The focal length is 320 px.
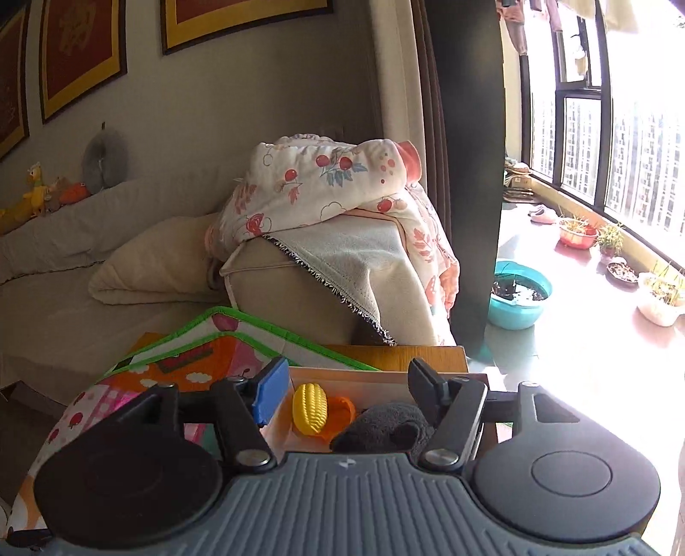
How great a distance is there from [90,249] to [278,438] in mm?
1356

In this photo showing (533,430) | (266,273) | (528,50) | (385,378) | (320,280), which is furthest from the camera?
(528,50)

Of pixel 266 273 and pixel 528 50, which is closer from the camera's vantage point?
pixel 266 273

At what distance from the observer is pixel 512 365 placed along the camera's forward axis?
105.6 centimetres

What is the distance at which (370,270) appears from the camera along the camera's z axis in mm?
362

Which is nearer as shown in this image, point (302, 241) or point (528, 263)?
point (302, 241)

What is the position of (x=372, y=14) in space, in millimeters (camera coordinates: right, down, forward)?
(55, -599, 506)

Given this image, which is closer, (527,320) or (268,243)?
(268,243)

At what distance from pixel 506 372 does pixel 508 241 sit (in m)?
1.244

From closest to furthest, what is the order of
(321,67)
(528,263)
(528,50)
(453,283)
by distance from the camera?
1. (453,283)
2. (321,67)
3. (528,263)
4. (528,50)

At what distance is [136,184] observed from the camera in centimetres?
97.8

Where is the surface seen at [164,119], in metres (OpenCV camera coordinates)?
(-0.758, -0.698, 1.030)

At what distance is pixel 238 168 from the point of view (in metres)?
0.938

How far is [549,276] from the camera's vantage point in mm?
1543

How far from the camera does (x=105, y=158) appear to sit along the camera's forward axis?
3.369ft

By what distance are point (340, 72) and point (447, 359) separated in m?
1.057

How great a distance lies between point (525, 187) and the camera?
9.105ft

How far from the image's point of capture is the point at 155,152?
1.089m

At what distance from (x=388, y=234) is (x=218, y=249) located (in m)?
0.304

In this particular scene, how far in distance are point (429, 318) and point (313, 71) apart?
1022 millimetres

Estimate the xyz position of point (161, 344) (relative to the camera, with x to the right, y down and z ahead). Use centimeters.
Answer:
(-30.1, 9.1, 44.9)

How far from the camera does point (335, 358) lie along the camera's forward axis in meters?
0.407

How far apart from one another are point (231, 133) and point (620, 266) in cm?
221.8
